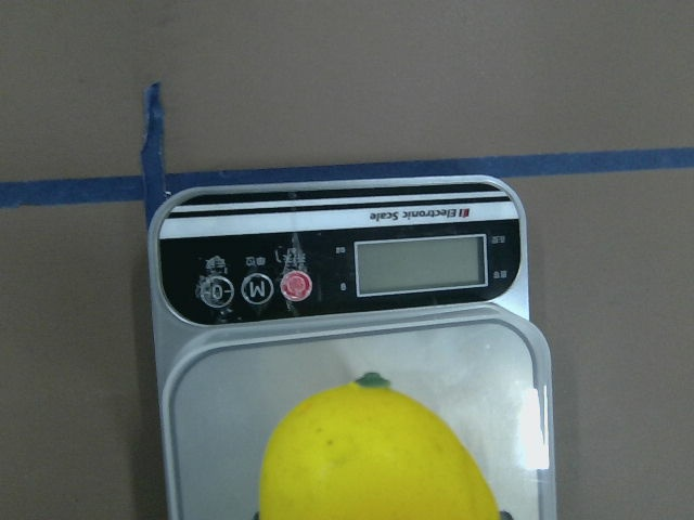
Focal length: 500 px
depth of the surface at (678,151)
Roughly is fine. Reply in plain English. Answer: It's roughly 25 centimetres from the lens.
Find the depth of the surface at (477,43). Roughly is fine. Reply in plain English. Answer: Maybe 23 centimetres.
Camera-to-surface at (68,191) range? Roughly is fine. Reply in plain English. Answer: Approximately 20 centimetres.
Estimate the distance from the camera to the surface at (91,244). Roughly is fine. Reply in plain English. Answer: Close to 20 centimetres.
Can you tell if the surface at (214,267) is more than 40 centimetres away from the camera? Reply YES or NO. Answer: NO.
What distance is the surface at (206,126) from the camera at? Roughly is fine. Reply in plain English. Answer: Approximately 21 centimetres.
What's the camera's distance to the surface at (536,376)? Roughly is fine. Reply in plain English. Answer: Roughly 22 centimetres from the viewpoint.
